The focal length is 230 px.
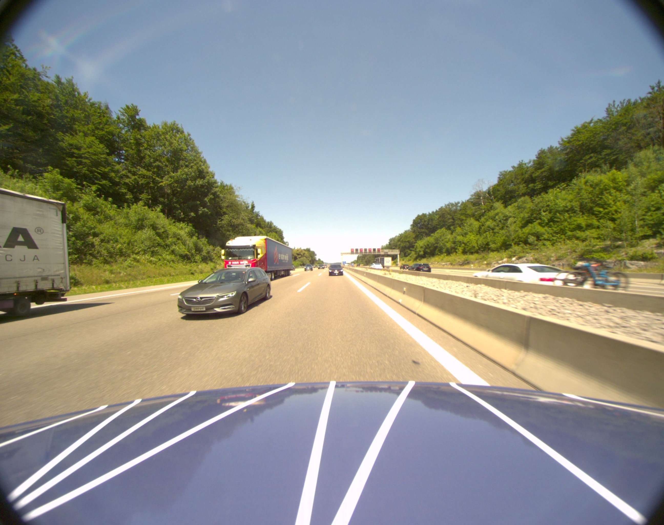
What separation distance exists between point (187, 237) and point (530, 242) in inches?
2194

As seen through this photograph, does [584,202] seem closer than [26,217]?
No

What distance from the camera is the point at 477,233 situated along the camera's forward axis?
188 ft

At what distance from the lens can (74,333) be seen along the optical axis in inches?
246

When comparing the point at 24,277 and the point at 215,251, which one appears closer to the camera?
the point at 24,277

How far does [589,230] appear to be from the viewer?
104 ft

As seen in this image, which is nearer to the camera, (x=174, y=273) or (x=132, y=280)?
(x=132, y=280)

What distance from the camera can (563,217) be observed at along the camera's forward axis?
36180 mm

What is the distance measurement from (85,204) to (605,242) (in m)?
60.7

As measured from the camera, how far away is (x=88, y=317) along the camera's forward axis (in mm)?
8194

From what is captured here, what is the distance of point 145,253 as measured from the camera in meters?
27.6

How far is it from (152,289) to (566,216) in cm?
5248

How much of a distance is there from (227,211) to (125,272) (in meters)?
37.7

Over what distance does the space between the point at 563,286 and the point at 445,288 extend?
130 inches

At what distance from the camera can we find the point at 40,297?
7946 millimetres

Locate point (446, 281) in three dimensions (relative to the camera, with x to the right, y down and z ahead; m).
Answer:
(4.98, 0.74, 10.30)

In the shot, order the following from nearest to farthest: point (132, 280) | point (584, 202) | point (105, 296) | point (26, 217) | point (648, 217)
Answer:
point (26, 217) < point (105, 296) < point (132, 280) < point (648, 217) < point (584, 202)

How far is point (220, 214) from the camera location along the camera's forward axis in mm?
61835

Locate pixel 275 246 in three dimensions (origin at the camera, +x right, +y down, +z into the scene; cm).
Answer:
(-587, -187, 2375)

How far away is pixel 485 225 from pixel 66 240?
216ft

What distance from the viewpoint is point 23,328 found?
22.7 ft

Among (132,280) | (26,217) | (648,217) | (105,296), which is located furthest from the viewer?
(648,217)

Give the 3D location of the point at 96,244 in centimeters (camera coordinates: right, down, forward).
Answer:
(-2143, -189, 2115)
